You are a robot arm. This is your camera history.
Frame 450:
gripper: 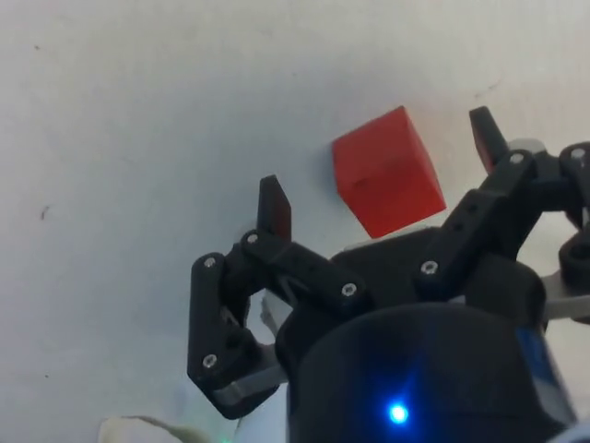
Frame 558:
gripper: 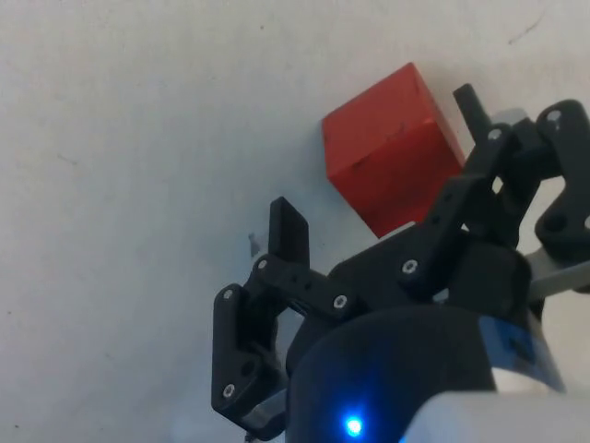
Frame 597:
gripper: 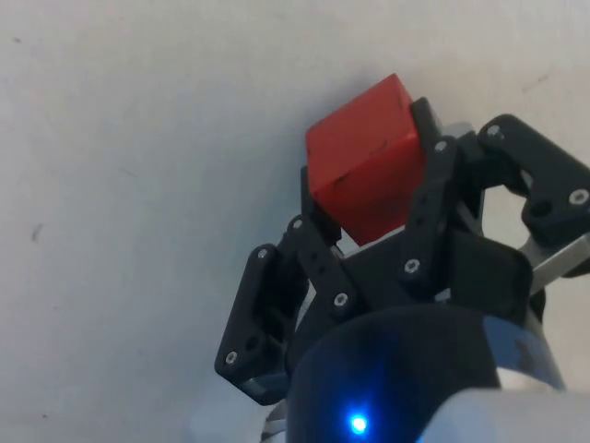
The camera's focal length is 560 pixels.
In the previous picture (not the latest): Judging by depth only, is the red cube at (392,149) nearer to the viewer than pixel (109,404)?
Yes
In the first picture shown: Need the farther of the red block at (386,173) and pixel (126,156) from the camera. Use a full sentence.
When the red block at (386,173) and pixel (126,156) are compared by camera distance, the farther is pixel (126,156).
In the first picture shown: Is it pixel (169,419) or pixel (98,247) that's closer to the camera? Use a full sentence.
Of pixel (169,419) and pixel (98,247), the one in front from the camera's view is pixel (98,247).
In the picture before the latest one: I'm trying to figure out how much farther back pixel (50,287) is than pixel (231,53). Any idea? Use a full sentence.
The range offset of pixel (50,287) beyond pixel (231,53) is 3.8 inches.
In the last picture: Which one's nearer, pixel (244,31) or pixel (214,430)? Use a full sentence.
Measured from the camera, the closer of pixel (244,31) and pixel (214,430) is pixel (244,31).
